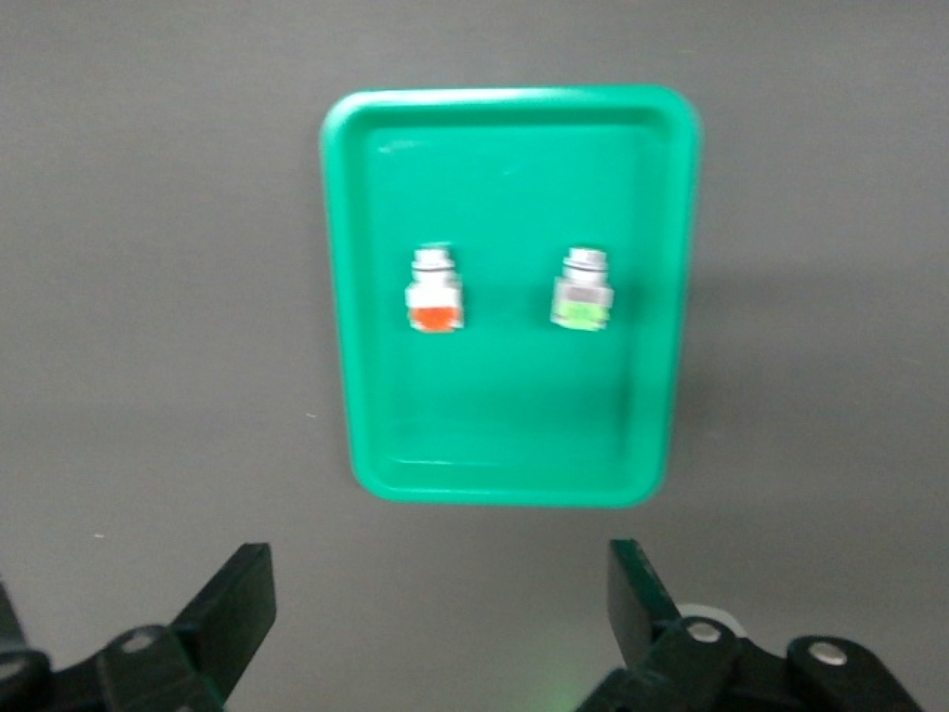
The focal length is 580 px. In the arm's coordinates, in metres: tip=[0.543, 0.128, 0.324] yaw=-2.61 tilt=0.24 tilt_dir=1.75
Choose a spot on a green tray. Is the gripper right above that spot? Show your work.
Green tray: at (515, 408)
Where the gripper would land: (498, 317)
Offset right in the picture: about 0.014 m
Offset up in the picture: about -0.083 m
Picture right, in the arm's axes = (cos(yaw), sin(yaw)) = (cos(-2.61), sin(-2.61)) = (-0.862, -0.507)
Picture up, in the arm's axes = (-sin(yaw), cos(yaw)) = (0.507, -0.862)
Move = offset right * picture right + offset up * picture up = 0.014 * (-0.862, -0.507) + (-0.083) * (0.507, -0.862) = (-0.054, 0.064) m
Goal = tip + move = (0.543, 0.128) + (-0.054, 0.064) = (0.489, 0.192) m
Length of the move = sqrt((-0.054)^2 + 0.064^2) = 0.084 m
Lined up (within 0.02 m)? 0.084 >= 0.02, so no
